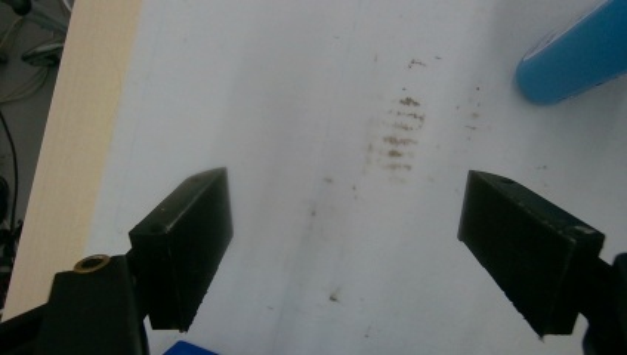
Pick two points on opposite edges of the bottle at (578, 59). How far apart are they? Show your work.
Physical span ≈ 4.0 cm
Edges: (565, 30), (590, 86)
Span in pixels = √((590 − 565)² + (86 − 30)²) = 61 px
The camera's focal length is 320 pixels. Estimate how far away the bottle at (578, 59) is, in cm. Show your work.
Distance from the camera = focal length × physical span ÷ span in pixels = 320 × 4.0 ÷ 61 = 21.0 cm
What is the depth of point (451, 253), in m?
0.265
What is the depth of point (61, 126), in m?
0.333
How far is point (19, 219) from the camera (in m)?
1.110
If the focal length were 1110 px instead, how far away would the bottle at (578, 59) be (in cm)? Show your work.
Distance from the camera = focal length × physical span ÷ span in pixels = 1110 × 4.0 ÷ 61 = 72.8 cm
